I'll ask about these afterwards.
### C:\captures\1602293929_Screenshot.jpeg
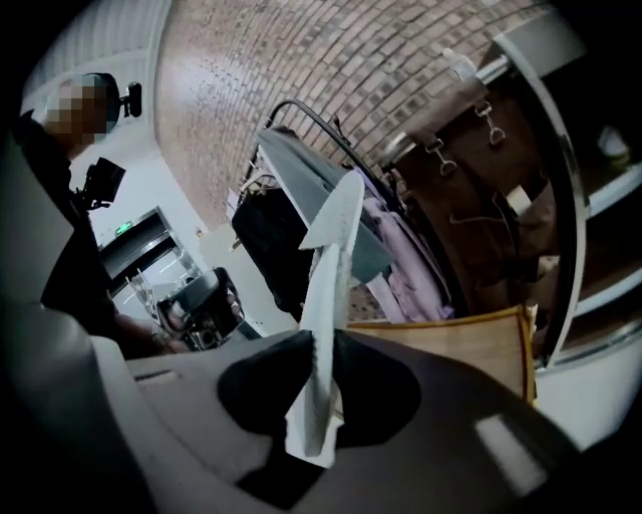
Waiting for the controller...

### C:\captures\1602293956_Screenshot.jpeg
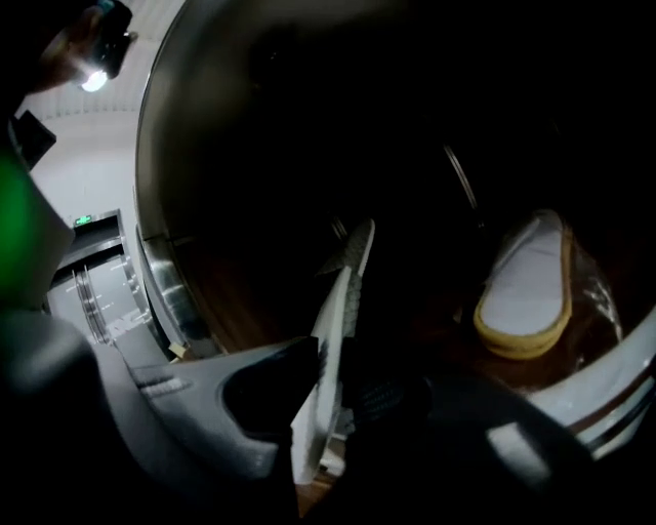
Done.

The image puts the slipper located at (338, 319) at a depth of 4.1 inches.
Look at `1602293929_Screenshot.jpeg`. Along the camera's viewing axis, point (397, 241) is 16.0 inches out.
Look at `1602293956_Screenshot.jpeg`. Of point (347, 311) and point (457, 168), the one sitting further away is point (457, 168).
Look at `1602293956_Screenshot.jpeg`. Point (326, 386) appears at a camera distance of 3.4 inches.
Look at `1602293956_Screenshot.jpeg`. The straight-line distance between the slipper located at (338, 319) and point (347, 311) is 0.4 inches.
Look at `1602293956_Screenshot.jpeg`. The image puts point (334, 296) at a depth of 4.4 inches.
